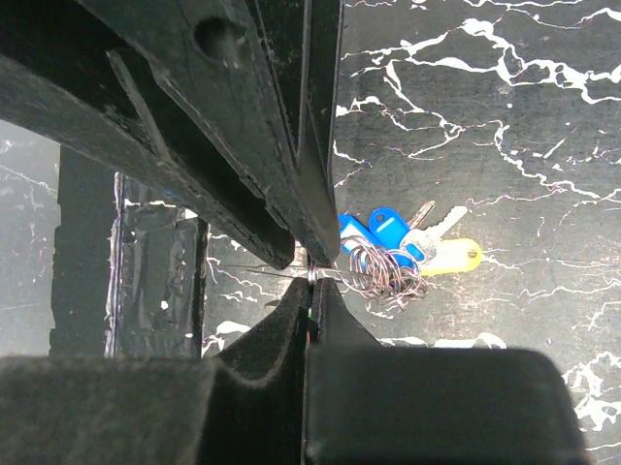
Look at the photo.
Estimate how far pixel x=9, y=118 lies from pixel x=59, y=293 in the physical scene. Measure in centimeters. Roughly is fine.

From pixel x=59, y=293 to pixel x=9, y=118 it is 31 cm.

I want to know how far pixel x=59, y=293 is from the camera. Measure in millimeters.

Pixel x=59, y=293 sits 340 mm from the camera.

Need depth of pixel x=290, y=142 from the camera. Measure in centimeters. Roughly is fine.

From the lens, pixel x=290, y=142 is about 10 cm away.

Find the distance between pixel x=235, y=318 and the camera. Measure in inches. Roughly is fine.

The range from the camera to pixel x=235, y=318 is 12 in.

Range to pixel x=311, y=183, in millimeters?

In camera coordinates, pixel x=311, y=183 has a depth of 113 mm.

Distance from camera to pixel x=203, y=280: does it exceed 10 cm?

Yes

